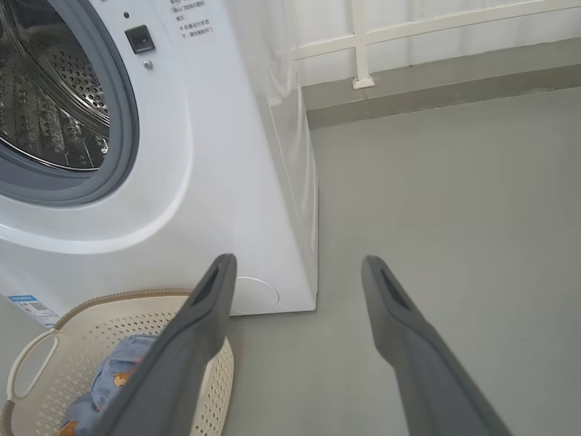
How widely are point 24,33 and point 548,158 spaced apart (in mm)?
1043

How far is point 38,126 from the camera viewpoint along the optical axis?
1.594 feet

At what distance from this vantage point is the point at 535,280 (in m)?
0.488

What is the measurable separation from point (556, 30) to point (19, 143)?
143.9 centimetres

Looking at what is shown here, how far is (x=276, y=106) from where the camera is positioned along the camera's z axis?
0.359 metres

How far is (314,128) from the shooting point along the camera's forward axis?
3.362 feet

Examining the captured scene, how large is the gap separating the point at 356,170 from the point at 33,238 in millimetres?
673

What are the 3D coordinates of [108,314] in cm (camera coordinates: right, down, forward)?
(-29.3, 15.5, 50.8)

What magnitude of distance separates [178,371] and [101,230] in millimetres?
455

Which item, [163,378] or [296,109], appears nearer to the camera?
[163,378]

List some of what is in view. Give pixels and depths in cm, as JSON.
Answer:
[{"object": "white railing", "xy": [357, 37], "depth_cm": 92.5}, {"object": "low ledge", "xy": [490, 71], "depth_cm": 93.0}, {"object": "basket", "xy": [70, 341], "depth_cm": 48.0}, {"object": "steel drum", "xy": [24, 76], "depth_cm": 49.6}]

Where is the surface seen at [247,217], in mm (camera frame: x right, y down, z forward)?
(-53, -1, 387)

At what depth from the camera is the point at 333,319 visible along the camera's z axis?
52.0 cm

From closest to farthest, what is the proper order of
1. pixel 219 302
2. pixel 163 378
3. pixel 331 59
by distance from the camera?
pixel 163 378 < pixel 219 302 < pixel 331 59

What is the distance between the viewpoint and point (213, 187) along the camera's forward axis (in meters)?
0.361

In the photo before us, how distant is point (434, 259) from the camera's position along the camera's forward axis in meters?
0.563

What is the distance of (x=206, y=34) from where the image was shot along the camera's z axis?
25.6 cm

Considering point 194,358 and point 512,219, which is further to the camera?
point 512,219
